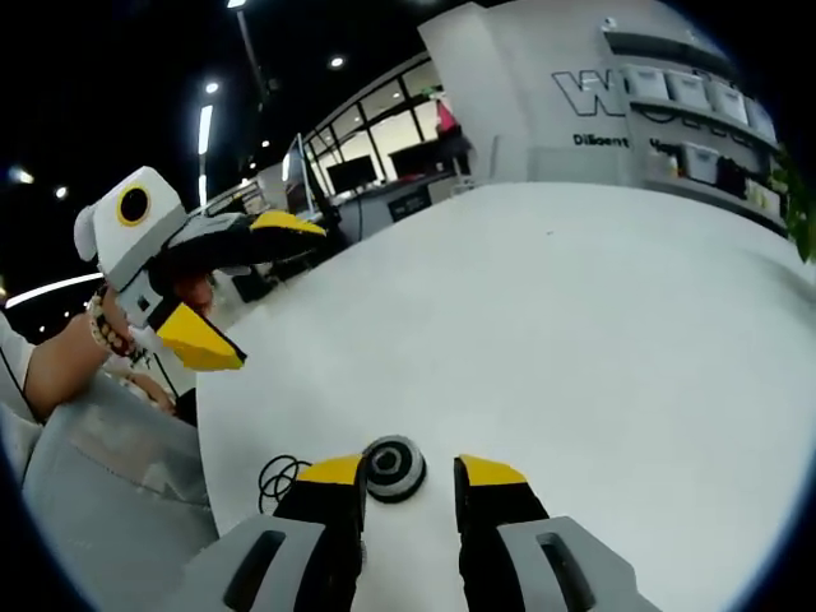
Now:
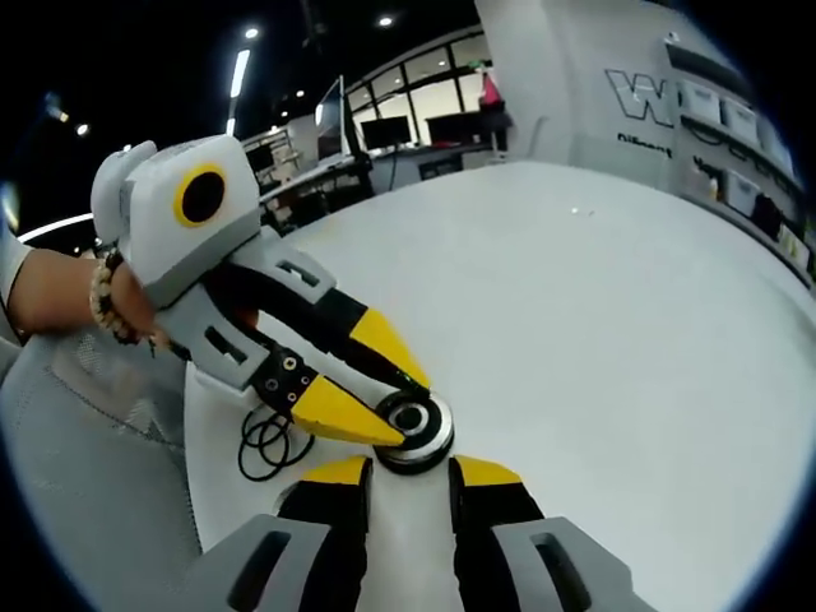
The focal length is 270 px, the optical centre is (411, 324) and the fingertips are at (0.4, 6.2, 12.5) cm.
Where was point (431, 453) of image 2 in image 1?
[408, 485]
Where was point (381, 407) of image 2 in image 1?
[365, 454]
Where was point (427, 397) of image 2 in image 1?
[400, 440]
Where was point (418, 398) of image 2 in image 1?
[394, 444]
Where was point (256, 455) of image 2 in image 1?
[274, 502]
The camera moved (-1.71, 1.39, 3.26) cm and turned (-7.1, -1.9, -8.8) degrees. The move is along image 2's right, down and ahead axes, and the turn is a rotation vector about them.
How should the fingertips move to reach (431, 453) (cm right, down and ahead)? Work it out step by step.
In image 1: (408, 485)
Lens distortion: too large to triangulate
Depth by eye ≈ 11.1 cm
Right of the camera ≈ 0.9 cm
Down from the camera ≈ 5.8 cm
Offset = (right, down, depth) - fingertips = (0.9, 5.8, 11.1) - (0.4, 6.2, 12.5) = (0.5, -0.4, -1.4) cm
Between the fingers? yes
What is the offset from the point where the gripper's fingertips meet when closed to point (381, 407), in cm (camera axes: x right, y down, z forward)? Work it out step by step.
In image 1: (365, 454)
Lens distortion: too large to triangulate
Depth by eye ≈ 13.2 cm
Right of the camera = (x - centre x) * depth / focal length = (381 - 411) * 13.2 / 270 = -1.5 cm
Down from the camera = (y - centre y) * depth / focal length = (407 - 324) * 13.2 / 270 = 4.1 cm
Offset = (right, down, depth) - fingertips = (-1.5, 4.1, 13.2) - (0.4, 6.2, 12.5) = (-1.9, -2.1, 0.7) cm
Between the fingers? no
